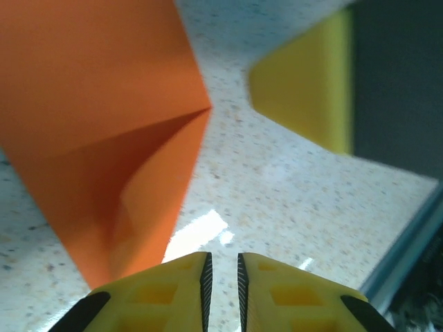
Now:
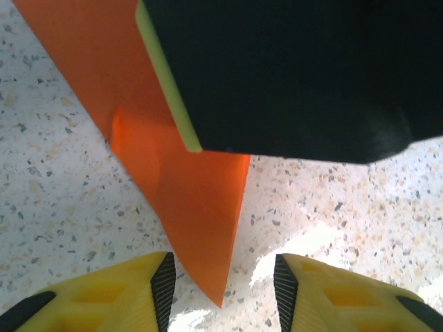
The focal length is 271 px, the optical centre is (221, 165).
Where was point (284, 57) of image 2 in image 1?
moved
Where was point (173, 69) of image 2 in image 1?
moved
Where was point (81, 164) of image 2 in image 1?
[23, 297]
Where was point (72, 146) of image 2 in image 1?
[12, 282]
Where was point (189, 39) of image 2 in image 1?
moved
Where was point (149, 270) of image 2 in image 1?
on the gripper
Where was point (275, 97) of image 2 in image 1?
moved
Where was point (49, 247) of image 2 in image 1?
out of view
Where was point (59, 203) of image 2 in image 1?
out of view
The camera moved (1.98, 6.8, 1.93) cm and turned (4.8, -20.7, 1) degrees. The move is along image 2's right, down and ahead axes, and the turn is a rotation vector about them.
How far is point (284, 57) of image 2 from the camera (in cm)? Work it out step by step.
Match in image 1: it moved, so can't triangulate
Estimated depth ≈ 4.1 cm
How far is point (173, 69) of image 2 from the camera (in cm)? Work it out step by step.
Match in image 1: it moved, so can't triangulate
Estimated depth ≈ 5.5 cm
